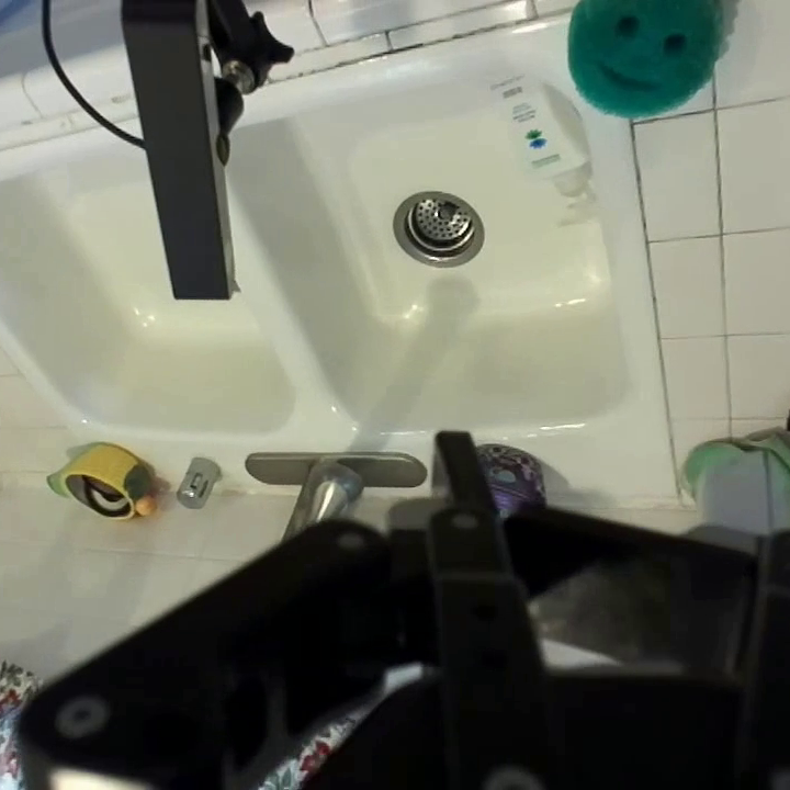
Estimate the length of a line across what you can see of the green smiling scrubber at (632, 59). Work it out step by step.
Actual size ≈ 9.5 cm
Edge pixels: (567, 59), (717, 59)
Size in pixels = 717 − 567 = 150 px
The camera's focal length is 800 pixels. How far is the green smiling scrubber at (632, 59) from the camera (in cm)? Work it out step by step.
Distance from the camera = focal length × actual size / size in pixels = 800 × 9.5 / 150 = 50.7 cm
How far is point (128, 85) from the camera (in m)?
0.729
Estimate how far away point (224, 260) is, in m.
0.445
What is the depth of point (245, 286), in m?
0.930
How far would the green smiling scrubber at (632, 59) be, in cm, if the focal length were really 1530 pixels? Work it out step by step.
Distance from the camera = focal length × actual size / size in pixels = 1530 × 9.5 / 150 = 96.9 cm
